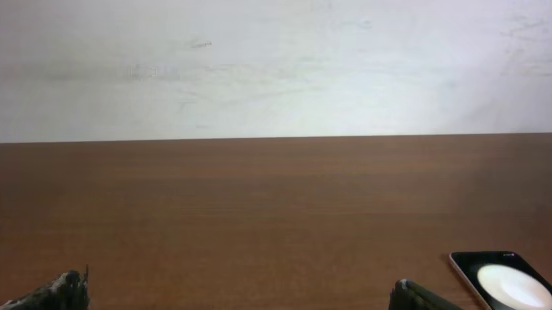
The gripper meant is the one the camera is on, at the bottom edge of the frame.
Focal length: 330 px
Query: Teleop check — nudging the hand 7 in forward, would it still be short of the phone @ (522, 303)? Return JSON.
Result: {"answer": false}
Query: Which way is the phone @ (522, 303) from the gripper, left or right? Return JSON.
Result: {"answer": "right"}
